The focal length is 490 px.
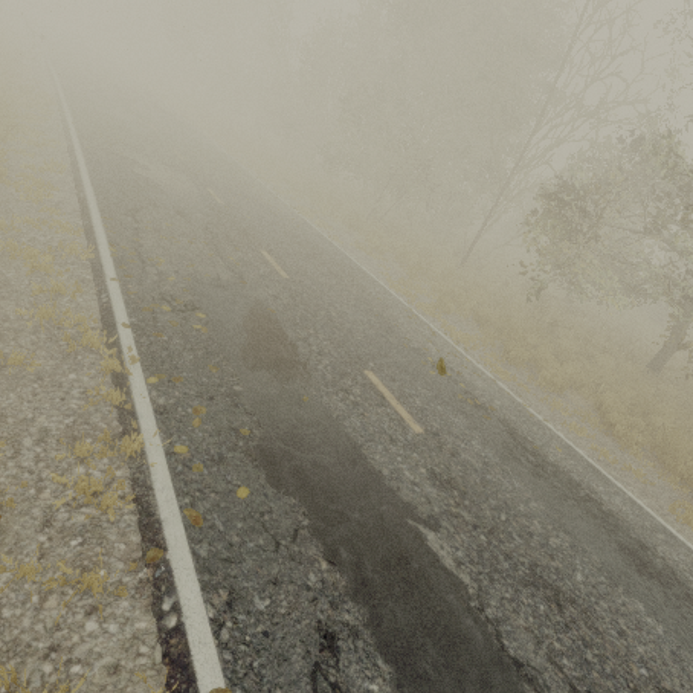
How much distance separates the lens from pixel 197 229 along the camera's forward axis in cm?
1107

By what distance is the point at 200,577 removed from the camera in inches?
155

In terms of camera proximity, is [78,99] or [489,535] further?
[78,99]

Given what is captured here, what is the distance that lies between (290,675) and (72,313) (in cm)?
534

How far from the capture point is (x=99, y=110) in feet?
66.1

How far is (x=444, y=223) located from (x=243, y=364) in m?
19.5

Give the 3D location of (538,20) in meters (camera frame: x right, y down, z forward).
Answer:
(8.74, -14.99, 21.95)

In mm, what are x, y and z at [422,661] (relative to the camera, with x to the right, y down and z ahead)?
(582, 2456, 4026)

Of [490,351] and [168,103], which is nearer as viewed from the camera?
[490,351]

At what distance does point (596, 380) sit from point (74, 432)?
11.9 metres

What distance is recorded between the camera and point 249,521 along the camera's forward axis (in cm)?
456

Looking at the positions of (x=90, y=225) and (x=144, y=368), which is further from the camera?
(x=90, y=225)

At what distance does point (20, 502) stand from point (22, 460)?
0.50 metres

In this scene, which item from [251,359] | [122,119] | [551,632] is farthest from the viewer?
[122,119]

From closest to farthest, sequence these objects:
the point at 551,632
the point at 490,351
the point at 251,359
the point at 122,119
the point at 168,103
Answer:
the point at 551,632
the point at 251,359
the point at 490,351
the point at 122,119
the point at 168,103

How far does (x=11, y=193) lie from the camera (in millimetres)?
9431

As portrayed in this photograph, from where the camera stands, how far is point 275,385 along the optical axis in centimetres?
664

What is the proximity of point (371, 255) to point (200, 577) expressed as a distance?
44.9 ft

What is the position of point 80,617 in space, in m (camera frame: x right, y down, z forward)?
(-1.89, 1.90, 3.48)

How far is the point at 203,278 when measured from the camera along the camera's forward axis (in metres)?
8.83

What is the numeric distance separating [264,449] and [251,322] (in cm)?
302

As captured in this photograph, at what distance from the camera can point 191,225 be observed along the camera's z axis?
36.7 ft
